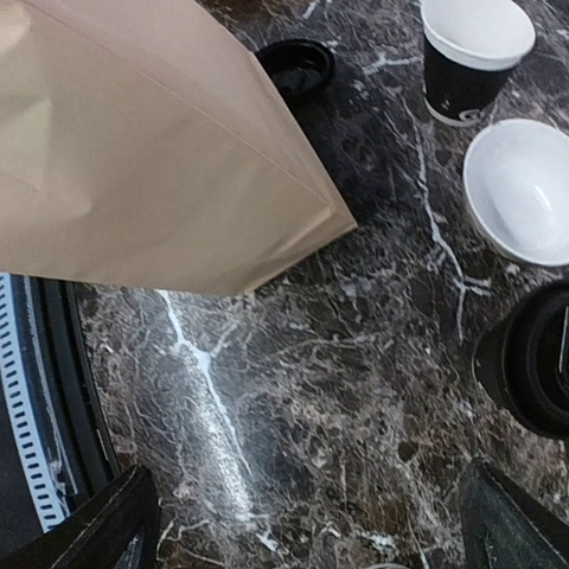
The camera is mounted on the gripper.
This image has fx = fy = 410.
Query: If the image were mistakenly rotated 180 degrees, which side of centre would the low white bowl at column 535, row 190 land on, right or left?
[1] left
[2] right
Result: 1
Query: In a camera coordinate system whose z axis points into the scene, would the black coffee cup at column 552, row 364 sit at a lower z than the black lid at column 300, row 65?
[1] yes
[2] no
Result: 1
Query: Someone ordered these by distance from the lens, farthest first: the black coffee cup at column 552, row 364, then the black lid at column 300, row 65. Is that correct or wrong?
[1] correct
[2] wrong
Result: 2
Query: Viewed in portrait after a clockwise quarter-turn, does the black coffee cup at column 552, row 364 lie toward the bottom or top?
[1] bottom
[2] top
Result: 1
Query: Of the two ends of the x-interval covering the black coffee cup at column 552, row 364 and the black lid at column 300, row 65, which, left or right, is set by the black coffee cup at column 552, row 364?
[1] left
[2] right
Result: 2
